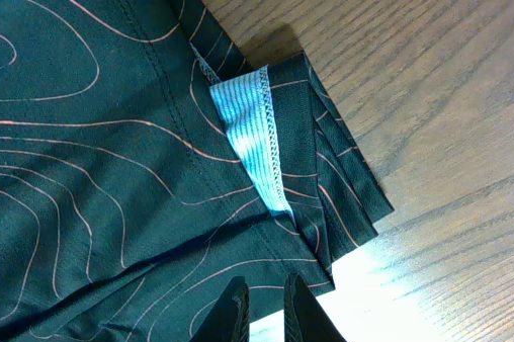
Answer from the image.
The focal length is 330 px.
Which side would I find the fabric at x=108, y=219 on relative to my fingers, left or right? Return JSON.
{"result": "left"}
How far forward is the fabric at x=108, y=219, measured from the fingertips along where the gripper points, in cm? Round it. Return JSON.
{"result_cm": 7}
